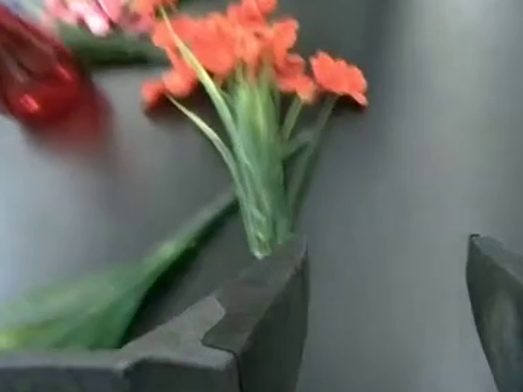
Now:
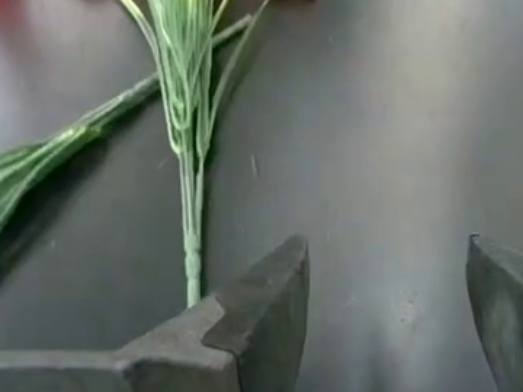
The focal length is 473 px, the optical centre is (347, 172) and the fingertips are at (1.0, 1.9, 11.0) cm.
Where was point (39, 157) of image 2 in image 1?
[146, 272]
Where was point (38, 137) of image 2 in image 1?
[139, 253]
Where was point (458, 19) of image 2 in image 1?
[481, 103]
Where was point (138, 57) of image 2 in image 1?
[218, 176]
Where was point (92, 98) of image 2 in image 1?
[181, 215]
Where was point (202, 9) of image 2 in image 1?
[272, 132]
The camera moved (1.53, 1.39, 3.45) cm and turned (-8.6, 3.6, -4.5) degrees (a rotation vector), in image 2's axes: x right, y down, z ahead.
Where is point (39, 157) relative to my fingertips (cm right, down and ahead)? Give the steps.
In image 1: (146, 272)
Lens distortion: small
Without the rotation = (146, 272) rotated by (8.6, -3.6, 4.5) degrees = (109, 184)
Disparity in x = 109 - 39 = 70 px
Pixels from centre = 109 - 347 = -238 px
Depth = (focal length * move right - pixels from centre * move ahead) / disparity = (473 * 1.53 - (-238) * 3.45) / 70 = (723.69 - (-821.1)) / 70 = 1544.79 / 70 = 22.1 cm
Right of the camera ≈ -14.6 cm
Down from the camera ≈ -0.7 cm
Offset = (right, down, depth) - fingertips = (-14.6, -0.7, 22.1) - (1.0, 1.9, 11.0) = (-15.6, -2.6, 11.1) cm
Is that point where the fingertips would close? no
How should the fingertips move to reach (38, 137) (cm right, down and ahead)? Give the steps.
In image 1: (139, 253)
Lens distortion: small
Without the rotation = (139, 253) rotated by (8.6, -3.6, 4.5) degrees = (102, 165)
Disparity in x = 102 - 38 = 64 px
Pixels from centre = 102 - 347 = -245 px
Depth = (focal length * move right - pixels from centre * move ahead) / disparity = (473 * 1.53 - (-245) * 3.45) / 64 = (723.69 - (-845.25)) / 64 = 1568.94 / 64 = 24.5 cm
Right of the camera ≈ -16.2 cm
Down from the camera ≈ -1.9 cm
Offset = (right, down, depth) - fingertips = (-16.2, -1.9, 24.5) - (1.0, 1.9, 11.0) = (-17.2, -3.8, 13.5) cm
Is that point where the fingertips would close? no
